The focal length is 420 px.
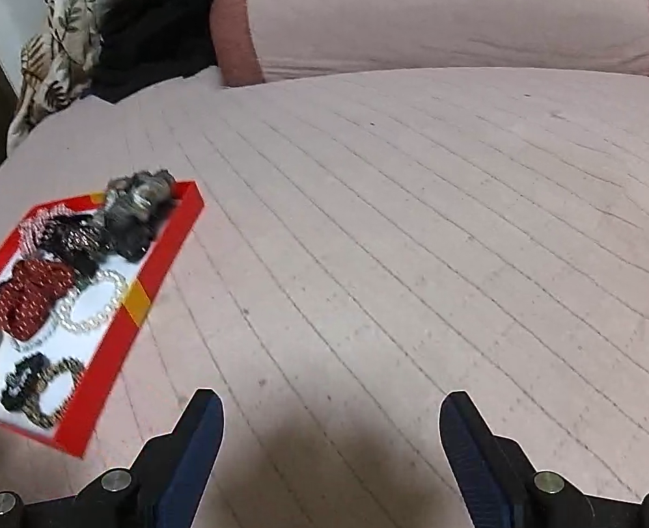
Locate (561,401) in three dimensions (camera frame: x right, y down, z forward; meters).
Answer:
(0.131, 0.074, 0.196)

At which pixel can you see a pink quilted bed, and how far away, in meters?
(440, 240), 0.302 meters

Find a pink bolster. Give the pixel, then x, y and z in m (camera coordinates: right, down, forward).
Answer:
(447, 14), at (0.171, -0.355, 0.501)

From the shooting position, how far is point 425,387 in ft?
0.737

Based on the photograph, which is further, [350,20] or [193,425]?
[350,20]

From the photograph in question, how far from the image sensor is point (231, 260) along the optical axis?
332 millimetres

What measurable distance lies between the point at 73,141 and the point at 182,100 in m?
0.217

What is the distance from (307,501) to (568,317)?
190mm

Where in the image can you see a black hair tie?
(20, 384)

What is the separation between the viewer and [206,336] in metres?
0.282

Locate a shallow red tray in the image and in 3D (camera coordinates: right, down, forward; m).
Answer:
(117, 363), at (-0.149, 0.070, 0.270)

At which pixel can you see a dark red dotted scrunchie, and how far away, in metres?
(31, 291), 0.305 metres

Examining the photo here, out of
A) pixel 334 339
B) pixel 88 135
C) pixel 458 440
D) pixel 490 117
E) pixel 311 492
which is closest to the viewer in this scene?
pixel 458 440

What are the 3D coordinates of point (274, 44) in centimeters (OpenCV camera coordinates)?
(-7.9, -34.4, 59.3)

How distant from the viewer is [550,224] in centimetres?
28.8

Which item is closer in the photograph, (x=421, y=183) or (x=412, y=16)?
(x=421, y=183)

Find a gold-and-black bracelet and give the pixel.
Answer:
[54,394]

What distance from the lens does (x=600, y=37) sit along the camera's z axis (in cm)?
44.4

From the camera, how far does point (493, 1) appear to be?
47.0 centimetres

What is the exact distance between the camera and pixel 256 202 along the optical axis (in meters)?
0.380

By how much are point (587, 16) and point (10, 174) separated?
1.036 meters

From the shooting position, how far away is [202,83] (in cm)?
67.1
